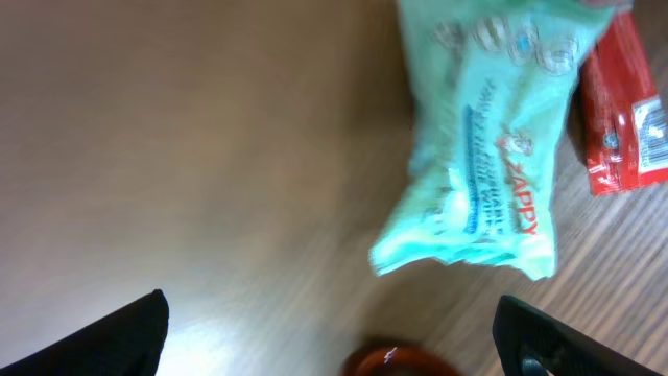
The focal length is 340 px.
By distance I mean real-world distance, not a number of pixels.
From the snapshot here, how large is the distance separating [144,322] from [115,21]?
0.168 m

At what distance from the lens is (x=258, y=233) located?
0.185 meters

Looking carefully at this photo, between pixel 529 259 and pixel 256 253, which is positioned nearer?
pixel 529 259

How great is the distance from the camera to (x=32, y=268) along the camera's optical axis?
0.198m

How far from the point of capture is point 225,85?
0.580ft

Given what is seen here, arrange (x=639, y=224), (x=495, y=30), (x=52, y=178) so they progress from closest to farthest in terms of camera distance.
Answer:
(x=495, y=30) < (x=639, y=224) < (x=52, y=178)

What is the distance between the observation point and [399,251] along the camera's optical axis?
149mm

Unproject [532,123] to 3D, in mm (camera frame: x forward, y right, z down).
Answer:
(138, 83, -26)

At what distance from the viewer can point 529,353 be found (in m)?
0.079

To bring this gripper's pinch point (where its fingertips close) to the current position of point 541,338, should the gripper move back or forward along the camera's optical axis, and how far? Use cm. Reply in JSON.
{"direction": "back", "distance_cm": 2.0}

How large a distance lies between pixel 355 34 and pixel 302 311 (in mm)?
149

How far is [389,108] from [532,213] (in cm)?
8.1

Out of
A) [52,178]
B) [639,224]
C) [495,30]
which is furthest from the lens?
[52,178]

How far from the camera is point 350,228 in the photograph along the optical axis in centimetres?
18.0

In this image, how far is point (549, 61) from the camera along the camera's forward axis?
131mm

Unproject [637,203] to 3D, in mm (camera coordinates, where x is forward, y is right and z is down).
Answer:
(168, 154, 8)

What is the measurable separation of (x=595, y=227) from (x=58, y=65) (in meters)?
0.297

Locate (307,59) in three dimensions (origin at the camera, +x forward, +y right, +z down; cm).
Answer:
(17.2, -1.2, -6.5)

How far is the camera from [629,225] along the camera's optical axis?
17.0 cm

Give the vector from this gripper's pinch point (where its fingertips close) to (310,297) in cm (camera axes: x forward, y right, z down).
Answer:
(9.2, -1.1, 2.6)

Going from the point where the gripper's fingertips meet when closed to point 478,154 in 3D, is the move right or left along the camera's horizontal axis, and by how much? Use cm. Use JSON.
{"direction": "right", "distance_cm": 5.9}

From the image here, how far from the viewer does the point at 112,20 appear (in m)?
0.178

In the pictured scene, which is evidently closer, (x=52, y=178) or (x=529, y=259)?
(x=529, y=259)

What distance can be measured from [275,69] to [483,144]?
10.7 cm

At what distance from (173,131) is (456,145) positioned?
14.3 cm

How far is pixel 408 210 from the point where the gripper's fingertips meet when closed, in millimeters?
65

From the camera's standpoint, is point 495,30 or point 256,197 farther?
point 256,197
